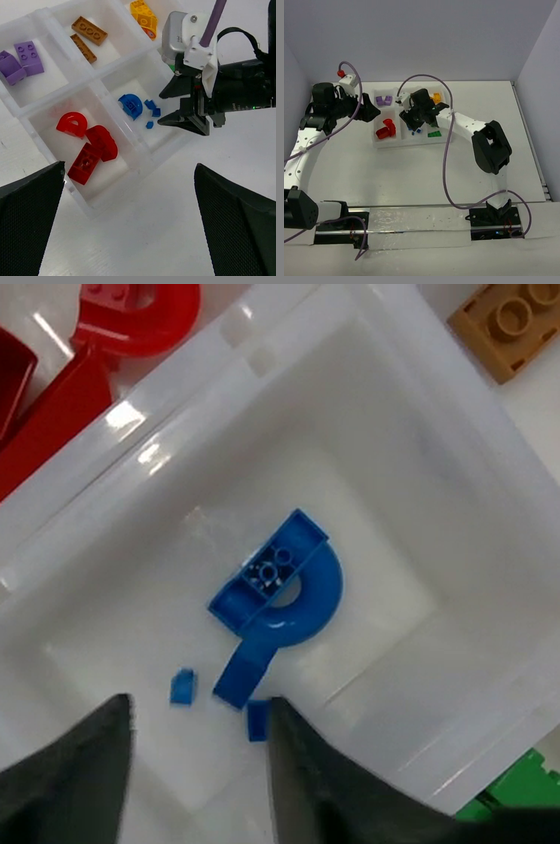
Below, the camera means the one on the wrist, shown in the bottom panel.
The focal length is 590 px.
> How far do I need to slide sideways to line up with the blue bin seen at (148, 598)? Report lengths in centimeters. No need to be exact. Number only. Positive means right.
-2
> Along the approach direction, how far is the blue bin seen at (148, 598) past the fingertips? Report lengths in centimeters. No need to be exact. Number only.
7
